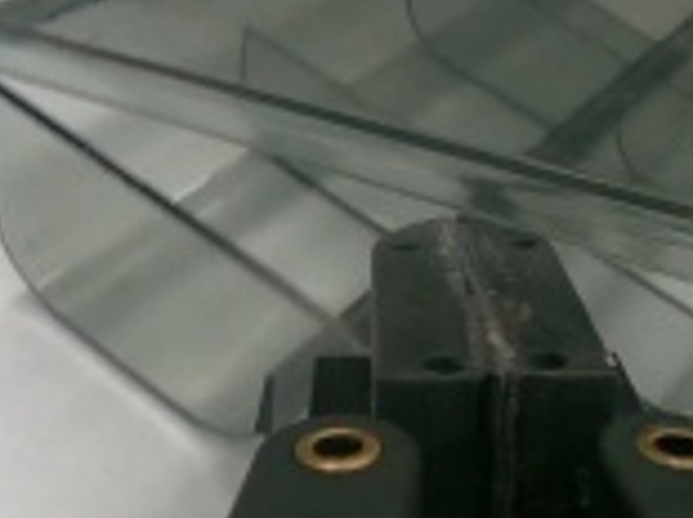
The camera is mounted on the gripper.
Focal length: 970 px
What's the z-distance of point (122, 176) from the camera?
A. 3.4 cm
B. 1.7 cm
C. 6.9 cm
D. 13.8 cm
D
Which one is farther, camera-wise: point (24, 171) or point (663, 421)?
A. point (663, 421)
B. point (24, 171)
B
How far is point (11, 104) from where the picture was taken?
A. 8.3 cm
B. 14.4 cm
B
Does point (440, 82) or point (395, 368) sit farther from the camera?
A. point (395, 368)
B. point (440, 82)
B
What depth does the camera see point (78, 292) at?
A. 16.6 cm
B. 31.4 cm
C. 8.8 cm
A
